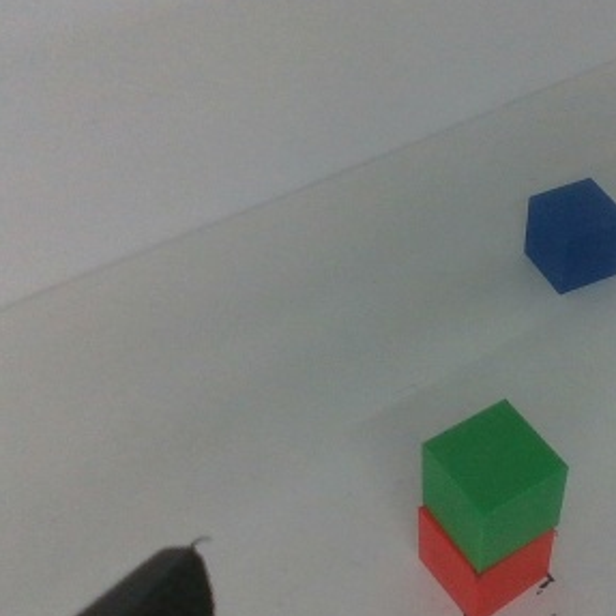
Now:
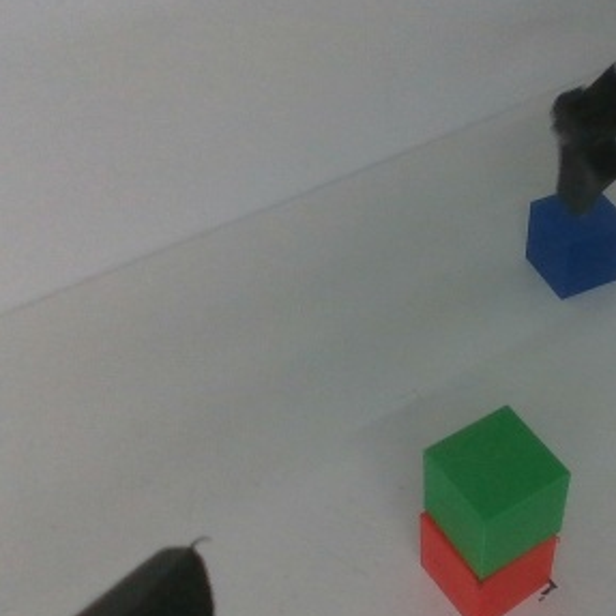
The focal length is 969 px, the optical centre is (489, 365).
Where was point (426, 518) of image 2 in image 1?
[424, 512]
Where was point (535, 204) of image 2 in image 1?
[533, 200]
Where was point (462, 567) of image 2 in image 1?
[460, 561]
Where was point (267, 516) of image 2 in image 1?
[265, 510]
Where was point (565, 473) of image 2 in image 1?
[563, 467]
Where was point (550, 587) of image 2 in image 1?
[548, 580]
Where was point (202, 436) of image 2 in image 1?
[201, 431]
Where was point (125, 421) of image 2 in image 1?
[124, 416]
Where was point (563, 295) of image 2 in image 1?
[561, 290]
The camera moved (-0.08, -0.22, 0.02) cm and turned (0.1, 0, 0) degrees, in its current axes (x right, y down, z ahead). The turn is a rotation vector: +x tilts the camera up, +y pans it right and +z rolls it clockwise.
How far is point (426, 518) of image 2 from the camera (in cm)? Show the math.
Match in image 1: (424, 512)
Lens distortion: small
Without the rotation = (424, 512) rotated by (-0.1, 0, 0) degrees = (424, 514)
Shift in y = 514 - 518 = -4 px, too small to triangulate
Estimated depth ≈ 48.7 cm
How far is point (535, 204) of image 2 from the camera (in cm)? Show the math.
Match in image 1: (533, 200)
Lens distortion: small
Without the rotation = (533, 200) rotated by (-0.1, 0, 0) degrees = (533, 202)
Shift in x = 533 - 535 = -2 px, too small to triangulate
Estimated depth ≈ 65.6 cm
